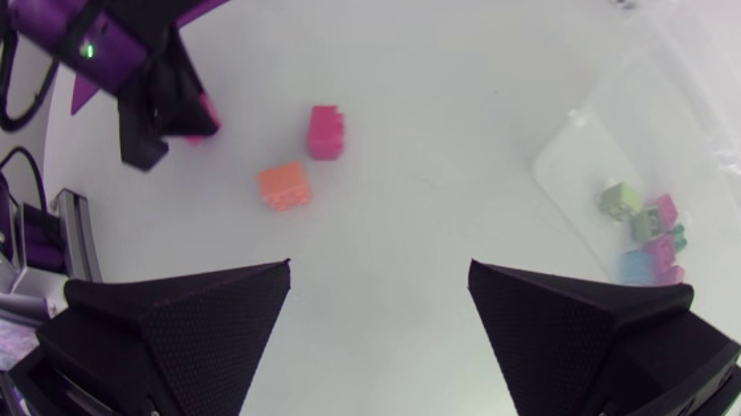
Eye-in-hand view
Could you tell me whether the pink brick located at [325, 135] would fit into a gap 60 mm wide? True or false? True.
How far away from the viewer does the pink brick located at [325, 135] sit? 20.8 cm.
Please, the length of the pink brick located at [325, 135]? 4.0 cm.
